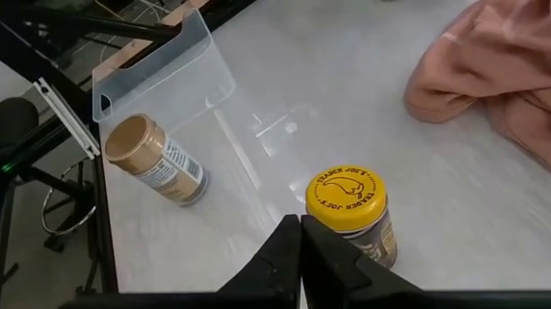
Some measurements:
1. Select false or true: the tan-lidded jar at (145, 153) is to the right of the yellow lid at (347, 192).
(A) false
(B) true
A
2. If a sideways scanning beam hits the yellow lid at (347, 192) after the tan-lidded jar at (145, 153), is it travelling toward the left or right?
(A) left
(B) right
B
